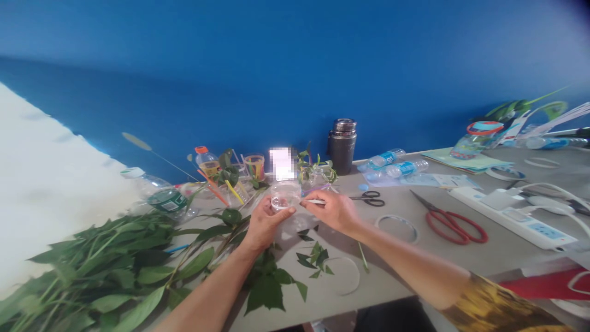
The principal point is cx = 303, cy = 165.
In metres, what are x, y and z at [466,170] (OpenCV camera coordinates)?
(0.607, 0.027, 0.541)

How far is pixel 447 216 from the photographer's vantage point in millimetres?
372

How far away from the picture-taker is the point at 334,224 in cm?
26.3

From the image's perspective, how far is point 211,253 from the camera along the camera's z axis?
0.33m

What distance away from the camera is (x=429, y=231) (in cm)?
33.9

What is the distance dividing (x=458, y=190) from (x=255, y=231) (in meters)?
0.57

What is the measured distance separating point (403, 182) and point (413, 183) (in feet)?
0.10

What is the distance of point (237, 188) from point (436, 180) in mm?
655

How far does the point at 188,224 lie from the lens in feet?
1.34

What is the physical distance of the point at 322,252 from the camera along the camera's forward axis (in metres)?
0.32

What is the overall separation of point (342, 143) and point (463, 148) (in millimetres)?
540

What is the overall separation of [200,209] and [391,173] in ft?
2.20

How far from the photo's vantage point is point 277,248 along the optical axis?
328 mm

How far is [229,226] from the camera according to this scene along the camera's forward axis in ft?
1.23

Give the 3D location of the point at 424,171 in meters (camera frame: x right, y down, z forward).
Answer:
(0.463, 0.032, 0.555)

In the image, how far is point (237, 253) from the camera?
0.25 metres

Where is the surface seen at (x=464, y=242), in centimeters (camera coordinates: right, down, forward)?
(34.4, 22.2, 31.2)

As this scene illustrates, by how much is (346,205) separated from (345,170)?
31.2 cm
